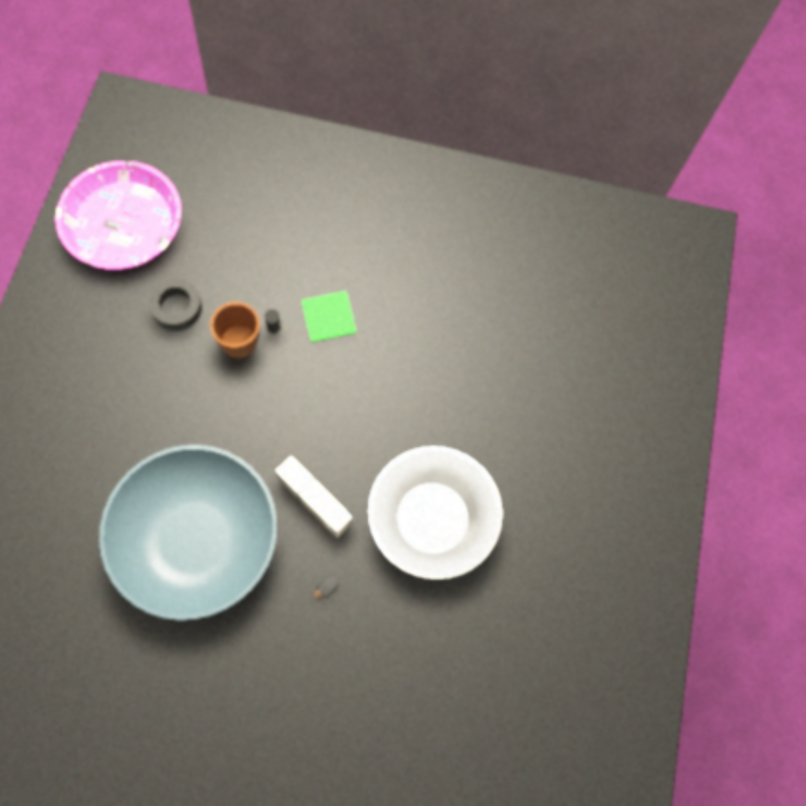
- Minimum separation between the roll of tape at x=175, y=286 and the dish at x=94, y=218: 28 millimetres
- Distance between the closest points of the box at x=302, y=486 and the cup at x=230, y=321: 119 millimetres
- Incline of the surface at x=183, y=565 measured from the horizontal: 0°
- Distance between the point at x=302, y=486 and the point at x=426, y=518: 122 millimetres
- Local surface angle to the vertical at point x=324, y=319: 90°
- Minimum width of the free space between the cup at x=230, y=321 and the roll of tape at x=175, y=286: 27 millimetres
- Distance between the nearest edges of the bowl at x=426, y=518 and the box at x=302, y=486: 17 millimetres
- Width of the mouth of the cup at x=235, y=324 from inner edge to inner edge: 43 millimetres
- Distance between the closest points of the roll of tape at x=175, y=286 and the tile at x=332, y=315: 103 millimetres
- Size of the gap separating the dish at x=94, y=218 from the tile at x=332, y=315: 150 millimetres
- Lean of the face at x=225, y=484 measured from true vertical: 52°
